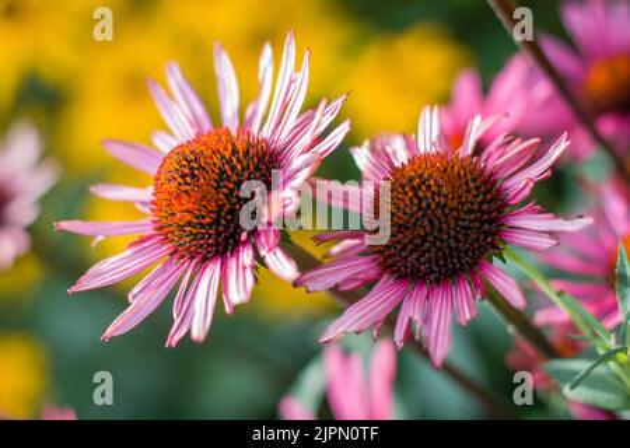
**Question:** What's the physical length of the flower head located at (210, 193)? (Unit: cm)
**Answer:** About 9.1 centimetres

**Question:** Measure the width of the drooping petal located at (367, 310) from the image. (Unit: cm)
**Answer:** About 0.6 centimetres

**Question:** Tell me if the orange-red disc floret located at (441, 219) would slide into a 6 centimetres opening without touching the sides.
**Answer:** Yes

**Question:** how far away is the drooping petal located at (367, 310) from the camera in this shot
(Unit: cm)
**Answer:** About 31.2 centimetres

